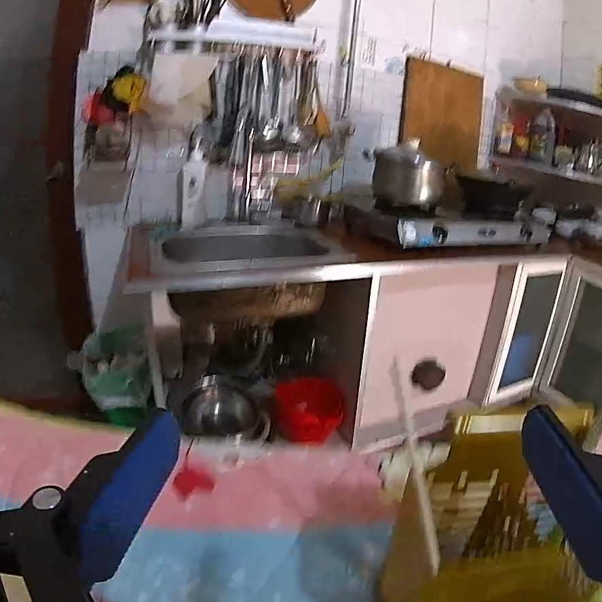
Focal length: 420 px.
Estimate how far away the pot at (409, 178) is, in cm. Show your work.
Physical size ≈ 23.5 cm
Opposite edges: (372, 178), (444, 178)
Apparent size = 444 - 372 = 72 px
Distance from the camera = focal length · physical size / apparent size = 420 · 23.5 / 72 = 137.1 cm
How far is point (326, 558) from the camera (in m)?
0.287
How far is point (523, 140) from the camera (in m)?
1.801
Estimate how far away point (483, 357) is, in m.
1.537
